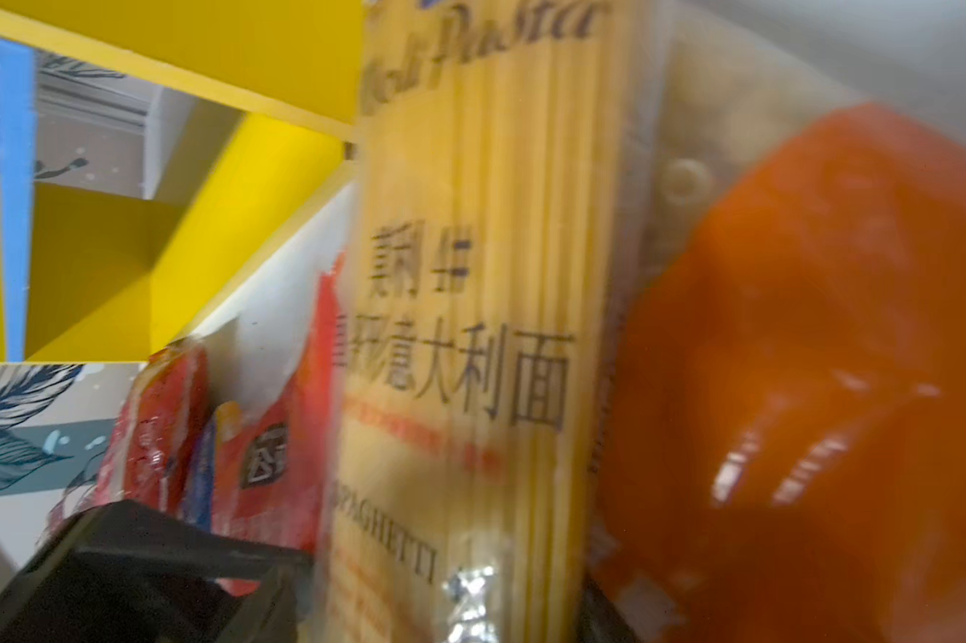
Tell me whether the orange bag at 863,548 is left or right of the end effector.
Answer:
right
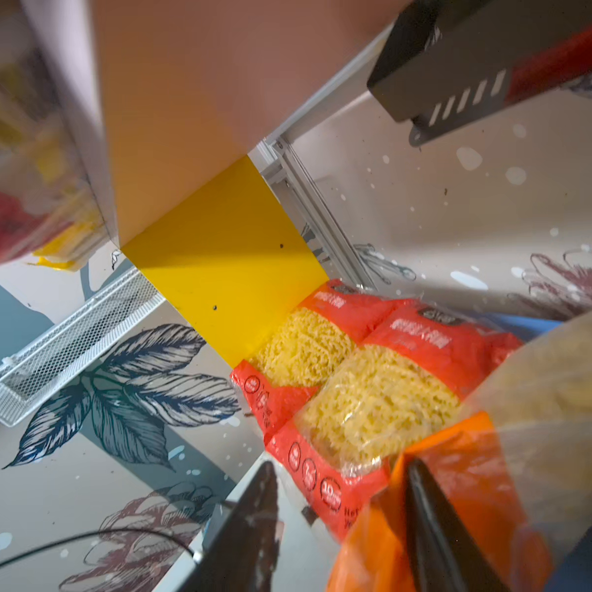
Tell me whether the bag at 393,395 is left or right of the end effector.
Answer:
right
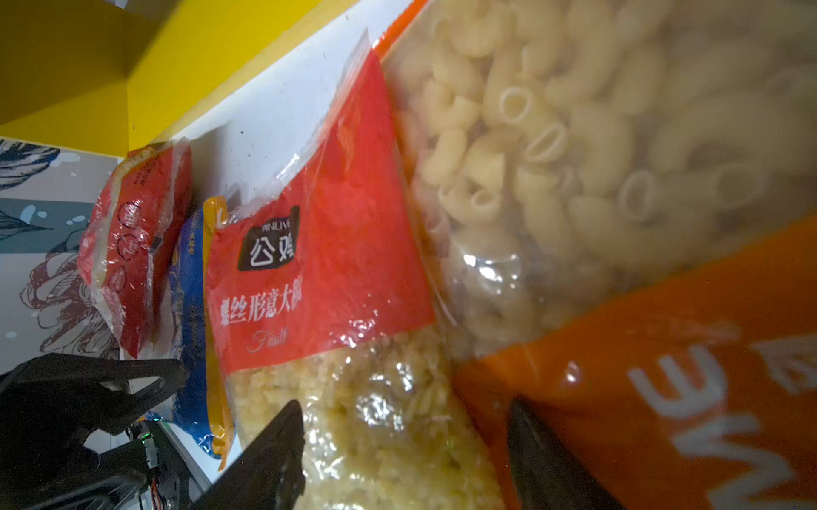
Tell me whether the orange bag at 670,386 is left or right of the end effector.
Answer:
right
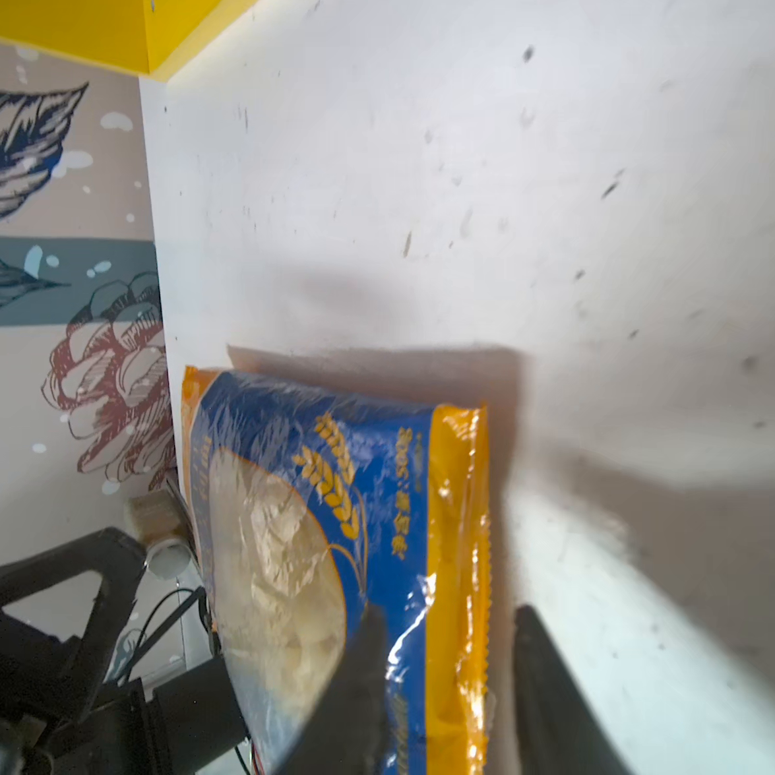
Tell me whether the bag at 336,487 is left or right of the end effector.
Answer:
left
